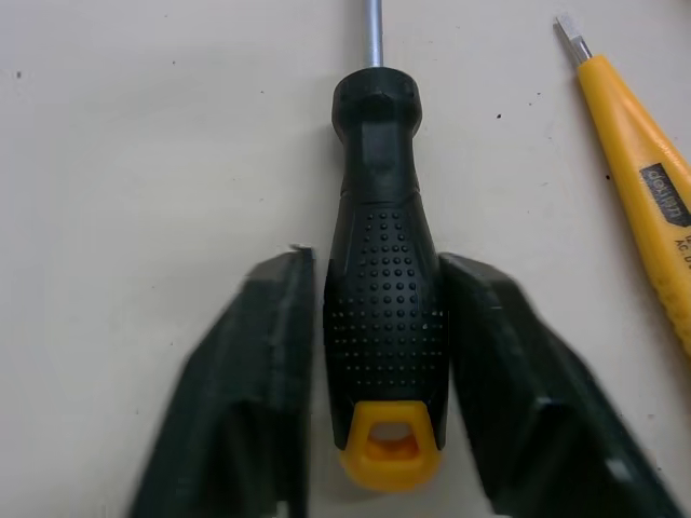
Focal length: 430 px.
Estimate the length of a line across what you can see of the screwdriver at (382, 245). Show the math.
Real size ≈ 2.0 cm
Endpoints: (333, 246), (432, 244)
Size in the image = √((432 − 333)² + (246 − 244)²) = 99 px
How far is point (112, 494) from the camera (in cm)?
9.3
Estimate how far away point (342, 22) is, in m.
0.120
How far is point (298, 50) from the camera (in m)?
0.120
